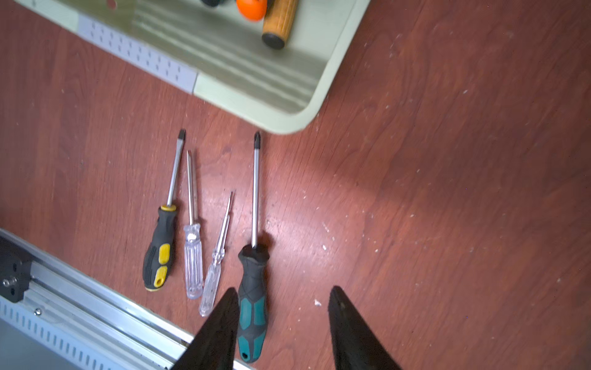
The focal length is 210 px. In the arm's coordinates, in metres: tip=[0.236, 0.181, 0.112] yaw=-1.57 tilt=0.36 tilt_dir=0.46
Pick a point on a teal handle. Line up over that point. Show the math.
Teal handle: at (252, 304)
Going straight down, the gripper lands at: (306, 223)
Offset right in the picture ≈ -0.046 m
Offset up in the picture ≈ -0.068 m
Picture right, in the arm's axes = (cos(yaw), sin(yaw)) = (cos(-1.57), sin(-1.57)) = (0.001, -1.000)
Picture up, in the arm's axes = (-sin(yaw), cos(yaw)) = (1.000, 0.001)
Move = offset right × picture right + offset up × picture up = -0.046 × (0.001, -1.000) + (-0.068) × (1.000, 0.001) = (-0.068, 0.046) m
Target = tip + move = (0.236, 0.181) + (-0.068, 0.046) = (0.168, 0.227) m
Length of the move = √((-0.068)² + 0.046²) = 0.082 m
Already lined up (within 0.02 m)? 0.082 ≥ 0.02, so no
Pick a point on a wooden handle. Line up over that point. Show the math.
Wooden handle: at (278, 19)
Going straight down, the gripper lands at: (306, 223)
Offset right in the picture ≈ -0.021 m
Offset up in the picture ≈ 0.152 m
Picture right, in the arm's axes = (cos(yaw), sin(yaw)) = (cos(-1.57), sin(-1.57)) = (0.001, -1.000)
Picture up, in the arm's axes = (-sin(yaw), cos(yaw)) = (1.000, 0.001)
Move = offset right × picture right + offset up × picture up = -0.021 × (0.001, -1.000) + 0.152 × (1.000, 0.001) = (0.152, 0.021) m
Target = tip + move = (0.236, 0.181) + (0.152, 0.021) = (0.388, 0.202) m
Length of the move = √(0.152² + 0.021²) = 0.153 m
Already lined up (within 0.02 m)? 0.153 ≥ 0.02, so no
